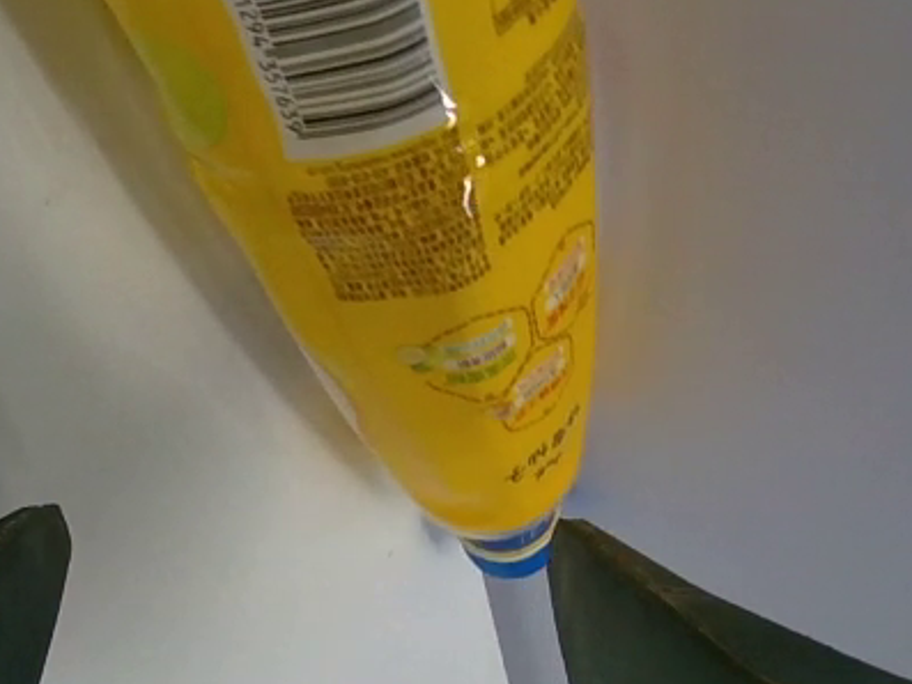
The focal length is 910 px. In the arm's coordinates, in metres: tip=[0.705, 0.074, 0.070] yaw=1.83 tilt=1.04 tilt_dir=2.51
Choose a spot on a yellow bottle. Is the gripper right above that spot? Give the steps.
Yellow bottle: pixel (361, 40)
Going straight down, the gripper lands at: (103, 465)
Gap right in the picture ≈ -0.011 m, ignoring height (the point only appears right of the landing spot because of the viewpoint)
Gap up in the picture ≈ 0.073 m
Picture right, in the arm's axes = (cos(yaw), sin(yaw)) = (cos(1.83), sin(1.83)) = (-0.256, 0.967)
Picture up, in the arm's axes = (-sin(yaw), cos(yaw)) = (-0.967, -0.256)
Move = gap right · picture right + gap up · picture up = -0.011 · (-0.256, 0.967) + 0.073 · (-0.967, -0.256) = (-0.068, -0.029) m
Target = tip + move = (0.705, 0.074) + (-0.068, -0.029) = (0.637, 0.045) m
Length of the move = √((-0.068)² + (-0.029)²) = 0.074 m
Lined up (within 0.02 m)? 0.074 ≥ 0.02, so no
